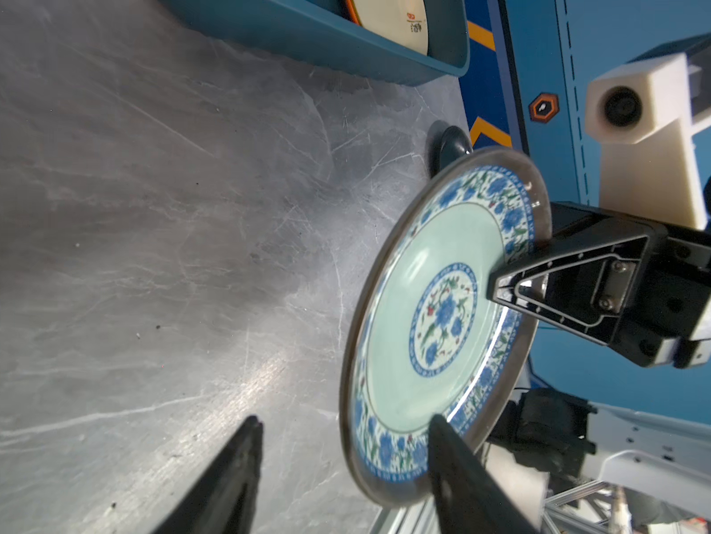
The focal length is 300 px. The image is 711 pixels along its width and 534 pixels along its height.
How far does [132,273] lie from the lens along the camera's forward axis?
162 millimetres

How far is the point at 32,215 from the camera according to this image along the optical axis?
133 mm

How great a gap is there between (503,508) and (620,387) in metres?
0.806

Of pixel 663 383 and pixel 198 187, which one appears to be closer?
pixel 198 187

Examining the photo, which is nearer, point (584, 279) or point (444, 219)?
point (444, 219)

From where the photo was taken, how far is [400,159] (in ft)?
1.211

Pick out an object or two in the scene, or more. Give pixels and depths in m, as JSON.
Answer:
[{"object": "round black plate", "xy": [446, 147], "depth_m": 0.437}]

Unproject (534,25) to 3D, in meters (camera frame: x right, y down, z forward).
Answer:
(0.289, -0.365, 0.487)

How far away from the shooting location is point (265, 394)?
219 mm

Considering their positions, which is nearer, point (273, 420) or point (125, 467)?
point (125, 467)

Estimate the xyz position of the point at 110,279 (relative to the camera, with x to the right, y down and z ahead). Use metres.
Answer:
(-0.131, 0.006, 0.154)

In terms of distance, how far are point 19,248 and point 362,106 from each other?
0.292 m

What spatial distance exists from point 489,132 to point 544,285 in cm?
50.5

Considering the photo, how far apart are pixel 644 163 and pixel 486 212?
0.334 feet

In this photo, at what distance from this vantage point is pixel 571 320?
6.94 inches

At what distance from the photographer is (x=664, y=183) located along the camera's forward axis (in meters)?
0.162

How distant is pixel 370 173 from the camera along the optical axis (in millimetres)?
324

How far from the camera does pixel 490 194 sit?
0.439 ft
